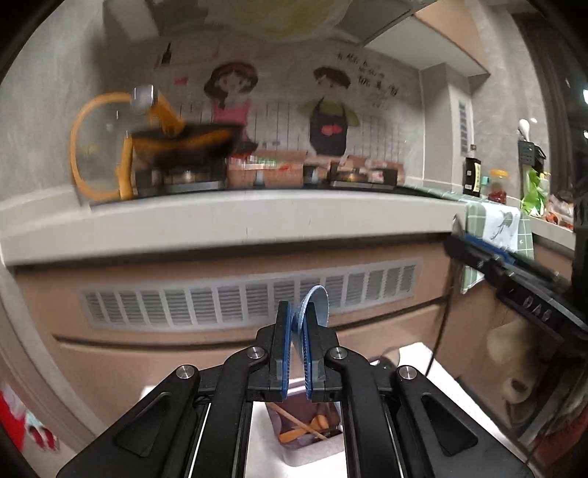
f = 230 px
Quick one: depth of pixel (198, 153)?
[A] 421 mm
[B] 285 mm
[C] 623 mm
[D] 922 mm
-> A
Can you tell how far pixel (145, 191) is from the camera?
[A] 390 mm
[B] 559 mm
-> A
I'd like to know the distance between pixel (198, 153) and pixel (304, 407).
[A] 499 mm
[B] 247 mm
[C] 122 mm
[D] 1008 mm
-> A
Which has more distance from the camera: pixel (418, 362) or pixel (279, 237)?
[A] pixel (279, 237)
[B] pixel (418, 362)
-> B
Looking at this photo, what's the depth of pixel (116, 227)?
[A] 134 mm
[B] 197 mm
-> B
